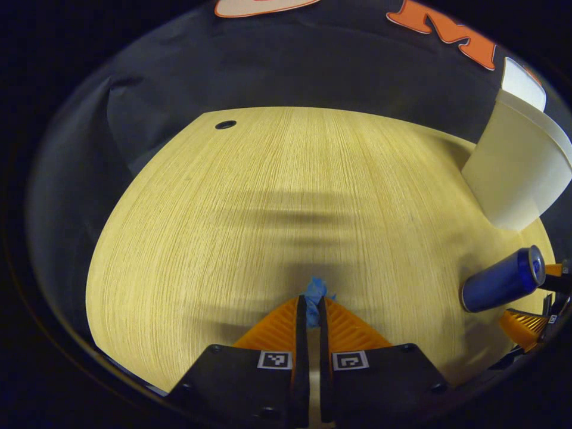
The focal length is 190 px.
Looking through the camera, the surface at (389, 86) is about 31.6 cm away.
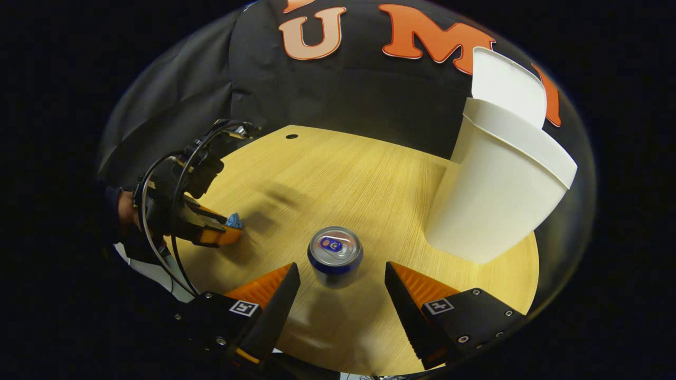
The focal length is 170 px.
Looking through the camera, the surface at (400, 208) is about 38.1 cm away.
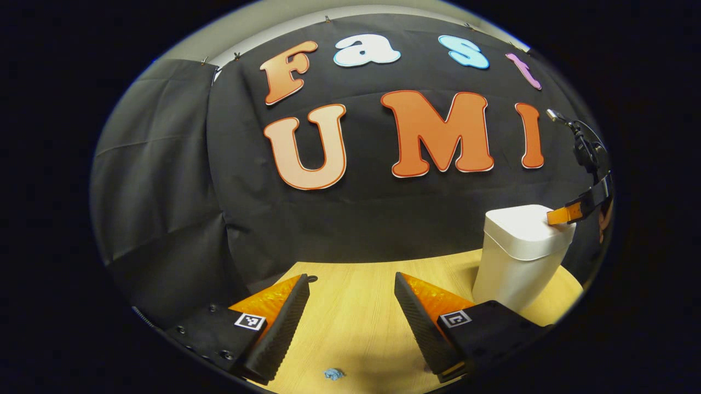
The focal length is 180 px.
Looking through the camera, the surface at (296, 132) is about 58.0 cm away.
